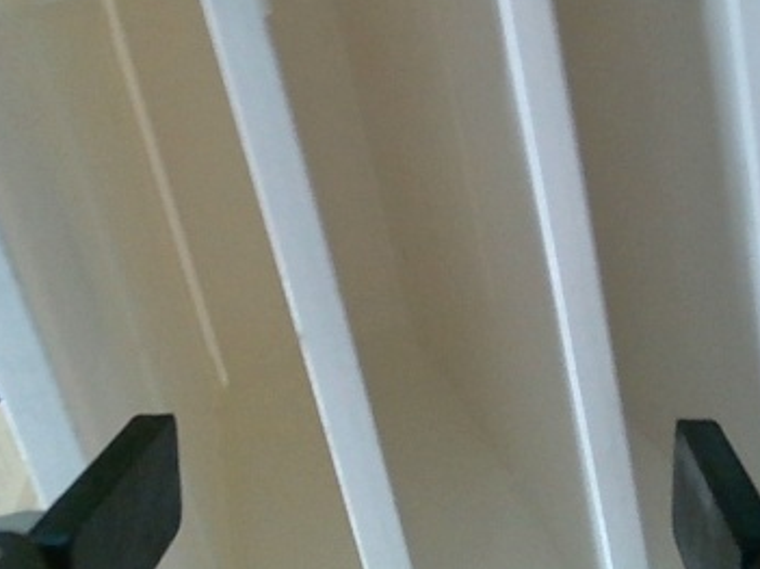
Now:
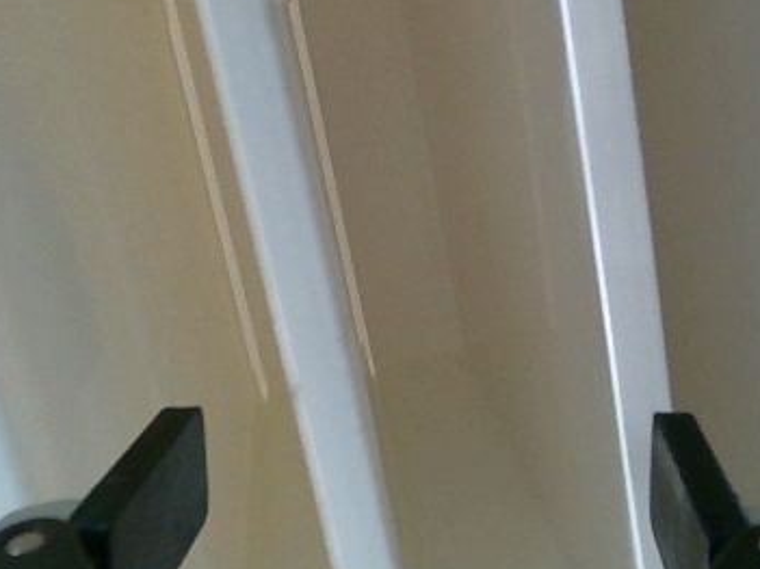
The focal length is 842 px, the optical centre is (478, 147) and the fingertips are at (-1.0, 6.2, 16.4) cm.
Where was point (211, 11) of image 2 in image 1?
[217, 27]
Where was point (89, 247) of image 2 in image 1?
[88, 239]
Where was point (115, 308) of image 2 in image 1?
[112, 293]
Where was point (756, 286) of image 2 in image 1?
[670, 235]
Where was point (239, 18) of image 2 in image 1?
[243, 32]
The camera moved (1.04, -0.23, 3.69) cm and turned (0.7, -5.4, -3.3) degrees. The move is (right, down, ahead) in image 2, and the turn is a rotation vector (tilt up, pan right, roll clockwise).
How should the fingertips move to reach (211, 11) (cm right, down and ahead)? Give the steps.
Match in image 1: (217, 27)
Lens distortion: small
Corrected for the turn = (217, 27) rotated by (-0.7, 5.4, 3.3) degrees = (309, 28)
Parallax in x = 309 - 211 = 98 px
Pixels from centre = 309 - 478 = -169 px
Depth = (focal length * move right - pixels from centre * move ahead) / parallax = (842 * 1.04 - (-169) * 3.69) / 98 = (875.68 - (-623.61)) / 98 = 1499.29 / 98 = 15.3 cm
Right of the camera = (x - centre x) * depth / focal length = (211 - 478) * 15.3 / 842 = -4.9 cm
Down from the camera = (y - centre y) * depth / focal length = (11 - 147) * 15.3 / 842 = -2.5 cm
Offset = (right, down, depth) - fingertips = (-4.9, -2.5, 15.3) - (-1.0, 6.2, 16.4) = (-3.9, -8.7, -1.1) cm
Would the fingertips close on that exact spot? no
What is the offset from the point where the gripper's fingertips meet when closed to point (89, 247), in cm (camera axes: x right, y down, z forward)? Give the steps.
Match in image 1: (88, 239)
Lens distortion: small
Corrected for the turn = (88, 239) rotated by (-0.7, 5.4, 3.3) degrees = (175, 226)
Parallax in x = 175 - 89 = 86 px
Pixels from centre = 175 - 478 = -303 px
Depth = (focal length * move right - pixels from centre * move ahead) / parallax = (842 * 1.04 - (-303) * 3.69) / 86 = (875.68 - (-1118.07)) / 86 = 1993.75 / 86 = 23.2 cm
Right of the camera = (x - centre x) * depth / focal length = (89 - 478) * 23.2 / 842 = -10.7 cm
Down from the camera = (y - centre y) * depth / focal length = (247 - 147) * 23.2 / 842 = 2.8 cm
Offset = (right, down, depth) - fingertips = (-10.7, 2.8, 23.2) - (-1.0, 6.2, 16.4) = (-9.7, -3.4, 6.8) cm
Would the fingertips close on that exact spot? no
